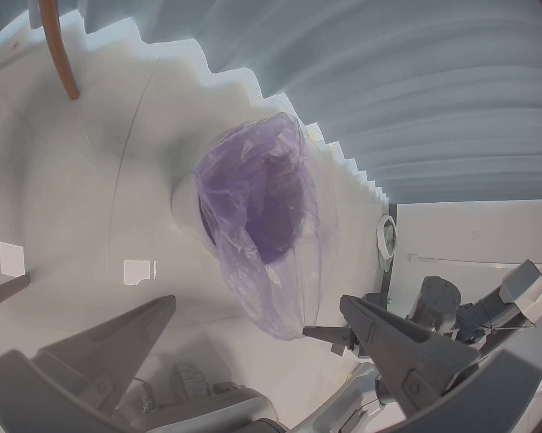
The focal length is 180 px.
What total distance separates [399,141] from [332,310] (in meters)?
0.98

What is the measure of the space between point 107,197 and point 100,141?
131 millimetres

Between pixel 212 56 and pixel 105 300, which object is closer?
pixel 105 300

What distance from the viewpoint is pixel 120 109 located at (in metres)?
0.29

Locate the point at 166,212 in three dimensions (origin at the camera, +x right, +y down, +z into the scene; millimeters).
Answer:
(-251, -9, 383)

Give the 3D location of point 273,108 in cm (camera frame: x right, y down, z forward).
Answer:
(1.6, -42.1, 62.7)

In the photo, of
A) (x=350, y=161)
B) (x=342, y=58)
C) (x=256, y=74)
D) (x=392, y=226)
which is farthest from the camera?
(x=392, y=226)

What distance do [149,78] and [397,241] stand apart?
2.20 metres

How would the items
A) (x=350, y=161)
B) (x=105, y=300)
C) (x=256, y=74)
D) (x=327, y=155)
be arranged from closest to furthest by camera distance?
(x=105, y=300) → (x=256, y=74) → (x=327, y=155) → (x=350, y=161)

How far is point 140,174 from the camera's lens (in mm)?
338

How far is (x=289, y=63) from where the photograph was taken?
1.453 ft

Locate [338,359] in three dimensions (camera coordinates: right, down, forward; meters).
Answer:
(0.530, 1.070, 1.082)

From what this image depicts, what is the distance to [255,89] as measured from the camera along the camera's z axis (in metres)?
0.56

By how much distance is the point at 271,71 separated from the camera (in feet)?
1.60

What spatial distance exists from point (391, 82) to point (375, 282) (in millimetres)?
1647

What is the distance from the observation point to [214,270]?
466mm

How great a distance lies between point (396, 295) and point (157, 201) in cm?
227.2

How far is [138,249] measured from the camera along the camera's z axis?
13.22 inches

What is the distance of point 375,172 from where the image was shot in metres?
1.11

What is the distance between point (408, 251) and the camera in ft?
5.37

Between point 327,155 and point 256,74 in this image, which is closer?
point 256,74

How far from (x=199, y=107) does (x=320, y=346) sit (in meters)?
1.26
